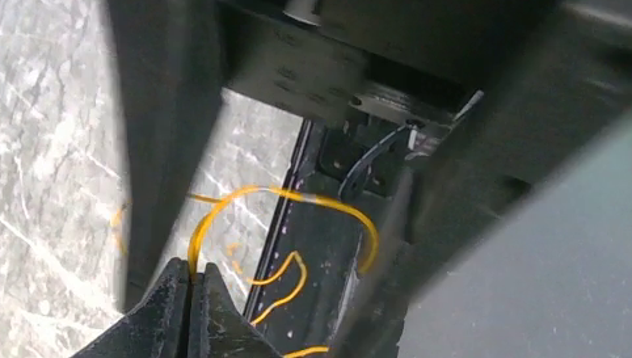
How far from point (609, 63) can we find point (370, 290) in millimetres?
70

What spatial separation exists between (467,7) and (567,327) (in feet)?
1.514

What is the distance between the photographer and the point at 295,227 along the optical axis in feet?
1.451

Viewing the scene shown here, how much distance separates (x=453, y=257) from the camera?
0.129 metres

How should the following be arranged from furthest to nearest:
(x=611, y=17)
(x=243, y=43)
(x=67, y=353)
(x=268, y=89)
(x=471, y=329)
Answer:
1. (x=471, y=329)
2. (x=67, y=353)
3. (x=268, y=89)
4. (x=243, y=43)
5. (x=611, y=17)

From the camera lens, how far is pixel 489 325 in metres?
0.481

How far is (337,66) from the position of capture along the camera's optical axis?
0.503 ft

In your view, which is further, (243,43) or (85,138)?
(85,138)

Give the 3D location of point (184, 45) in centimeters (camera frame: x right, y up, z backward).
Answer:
(-2.8, 2.8, -11.7)

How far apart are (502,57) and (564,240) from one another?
0.451 m

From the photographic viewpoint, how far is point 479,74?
134 mm

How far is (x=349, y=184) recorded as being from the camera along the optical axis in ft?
1.525

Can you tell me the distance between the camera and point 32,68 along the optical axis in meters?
0.398

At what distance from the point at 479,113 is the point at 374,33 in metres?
0.032

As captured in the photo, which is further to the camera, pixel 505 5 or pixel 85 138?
pixel 85 138

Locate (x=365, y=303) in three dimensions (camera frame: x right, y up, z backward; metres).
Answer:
(0.011, -0.030, -0.139)

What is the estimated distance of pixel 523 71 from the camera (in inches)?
4.05

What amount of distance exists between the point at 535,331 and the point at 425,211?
42.1 centimetres

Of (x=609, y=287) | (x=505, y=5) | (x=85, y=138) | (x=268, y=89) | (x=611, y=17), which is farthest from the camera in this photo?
(x=609, y=287)

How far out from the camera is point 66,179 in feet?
1.267

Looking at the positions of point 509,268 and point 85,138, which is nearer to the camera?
point 85,138

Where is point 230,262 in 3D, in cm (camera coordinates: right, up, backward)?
(-6.5, -6.3, -41.6)
